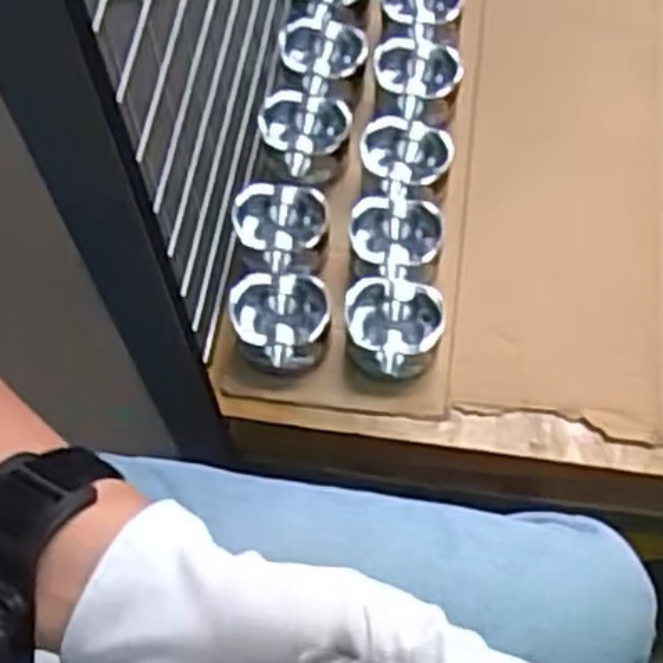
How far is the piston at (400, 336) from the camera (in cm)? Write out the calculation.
Endpoints: (395, 274), (395, 385)
Physical size ≈ 9.8 cm
Size in pixels = 385 − 274 = 111 px
Focal length ≈ 940 px
Depth = focal length × physical size ÷ size in pixels = 940 × 9.8 ÷ 111 = 83.0 cm
